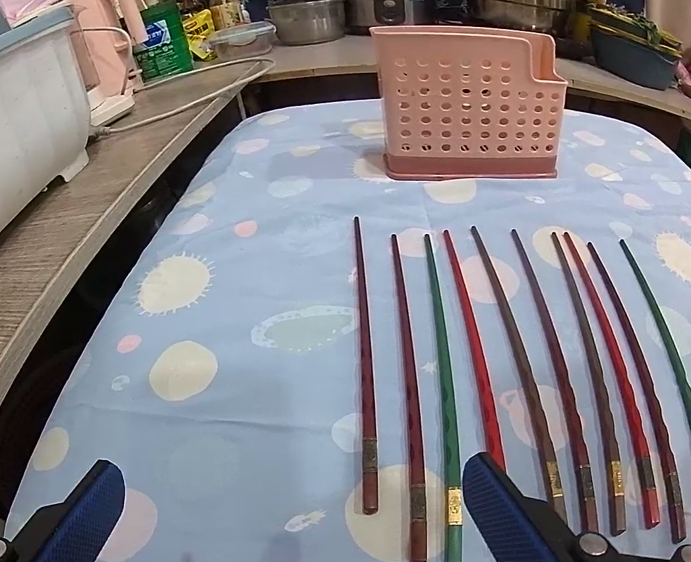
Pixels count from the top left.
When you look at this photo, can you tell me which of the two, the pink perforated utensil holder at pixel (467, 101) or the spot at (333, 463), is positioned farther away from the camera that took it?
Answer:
the pink perforated utensil holder at pixel (467, 101)
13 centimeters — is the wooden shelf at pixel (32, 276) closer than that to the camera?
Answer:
no
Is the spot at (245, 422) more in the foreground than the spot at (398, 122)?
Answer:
yes
